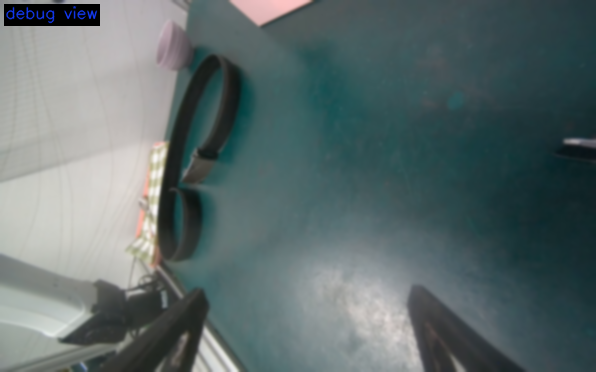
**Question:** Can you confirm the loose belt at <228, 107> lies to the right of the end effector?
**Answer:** No.

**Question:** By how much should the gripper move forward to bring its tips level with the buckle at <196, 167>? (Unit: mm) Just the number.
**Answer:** 320

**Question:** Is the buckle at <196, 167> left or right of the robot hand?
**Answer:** left

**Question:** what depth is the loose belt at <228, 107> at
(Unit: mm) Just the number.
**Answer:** 380

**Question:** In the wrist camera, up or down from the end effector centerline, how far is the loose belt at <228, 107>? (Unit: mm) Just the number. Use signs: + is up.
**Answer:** +33

